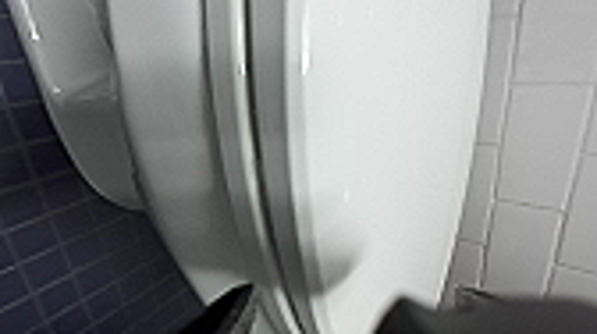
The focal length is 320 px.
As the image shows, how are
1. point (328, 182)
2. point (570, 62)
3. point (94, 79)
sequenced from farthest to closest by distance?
point (94, 79) → point (570, 62) → point (328, 182)

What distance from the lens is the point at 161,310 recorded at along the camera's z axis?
623mm

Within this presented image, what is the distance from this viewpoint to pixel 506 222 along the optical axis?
0.464 m

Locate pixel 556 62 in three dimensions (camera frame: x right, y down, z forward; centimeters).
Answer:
(31.5, -13.7, 38.1)

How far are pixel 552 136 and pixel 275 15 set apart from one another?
0.445 metres

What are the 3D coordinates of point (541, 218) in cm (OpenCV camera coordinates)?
(34.1, 5.9, 43.6)

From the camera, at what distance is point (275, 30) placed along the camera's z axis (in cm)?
11.3

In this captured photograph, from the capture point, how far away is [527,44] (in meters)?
0.393

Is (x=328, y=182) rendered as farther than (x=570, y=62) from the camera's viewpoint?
No

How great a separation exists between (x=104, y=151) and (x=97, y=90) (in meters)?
0.077

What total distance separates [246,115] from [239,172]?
2.4 centimetres

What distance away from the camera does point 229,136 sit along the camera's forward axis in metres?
0.132

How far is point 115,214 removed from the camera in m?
0.526

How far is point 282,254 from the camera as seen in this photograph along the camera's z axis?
5.69 inches

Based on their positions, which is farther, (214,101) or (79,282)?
(79,282)

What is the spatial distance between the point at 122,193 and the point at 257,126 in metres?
0.420

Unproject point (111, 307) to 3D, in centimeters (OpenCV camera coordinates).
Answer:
(-31.2, 22.5, 54.1)

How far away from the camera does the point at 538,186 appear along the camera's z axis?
0.428 m

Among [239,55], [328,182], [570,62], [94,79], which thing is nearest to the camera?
[239,55]

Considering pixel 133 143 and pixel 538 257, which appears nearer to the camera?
pixel 133 143

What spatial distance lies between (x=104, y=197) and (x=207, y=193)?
1.424 ft

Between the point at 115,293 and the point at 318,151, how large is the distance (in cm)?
56.0

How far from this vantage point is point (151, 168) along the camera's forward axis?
0.531 ft
